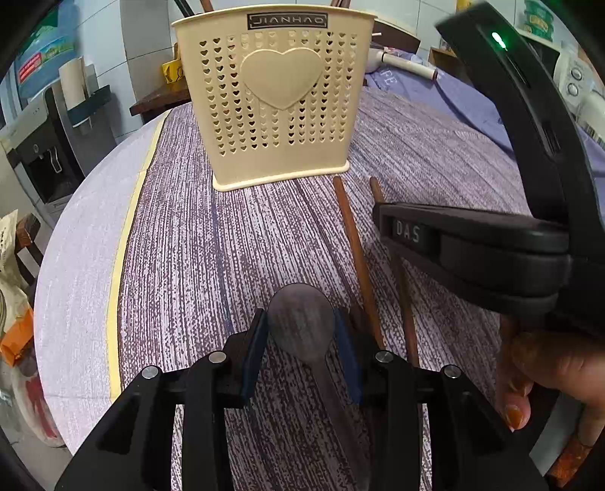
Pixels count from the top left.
At which pixel can you see the spoon, and how far away, in metres? (301,321), 0.126 m
